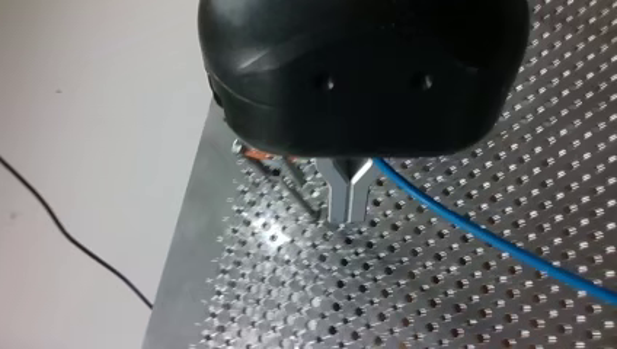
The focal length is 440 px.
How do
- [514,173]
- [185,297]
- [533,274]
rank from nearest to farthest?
[533,274], [514,173], [185,297]

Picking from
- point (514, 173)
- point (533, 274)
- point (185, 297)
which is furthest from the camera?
point (185, 297)

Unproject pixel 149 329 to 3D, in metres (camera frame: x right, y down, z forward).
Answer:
(-0.153, 0.132, 0.414)

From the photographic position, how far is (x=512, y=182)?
38.7cm

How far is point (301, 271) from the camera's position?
400 millimetres

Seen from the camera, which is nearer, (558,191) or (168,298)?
(558,191)

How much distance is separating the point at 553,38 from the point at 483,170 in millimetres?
149

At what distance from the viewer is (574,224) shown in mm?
369

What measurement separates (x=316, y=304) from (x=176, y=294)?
0.440 ft

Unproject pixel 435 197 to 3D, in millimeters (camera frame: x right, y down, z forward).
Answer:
(109, 8, 395)

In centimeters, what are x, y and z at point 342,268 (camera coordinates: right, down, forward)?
(2.6, 7.1, 39.3)

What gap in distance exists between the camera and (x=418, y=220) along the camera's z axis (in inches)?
15.39

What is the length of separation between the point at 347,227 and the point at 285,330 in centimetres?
10.6

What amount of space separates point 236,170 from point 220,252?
82 mm

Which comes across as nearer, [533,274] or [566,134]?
[533,274]

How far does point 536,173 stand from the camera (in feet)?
1.266

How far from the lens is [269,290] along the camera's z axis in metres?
0.401

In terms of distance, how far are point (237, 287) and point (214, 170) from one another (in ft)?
0.390

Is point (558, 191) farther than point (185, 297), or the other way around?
point (185, 297)

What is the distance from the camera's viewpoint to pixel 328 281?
392 millimetres

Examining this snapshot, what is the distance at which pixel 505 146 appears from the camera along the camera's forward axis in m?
0.397

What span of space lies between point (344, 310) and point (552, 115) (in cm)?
25.4

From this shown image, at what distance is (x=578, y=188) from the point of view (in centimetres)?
37.6
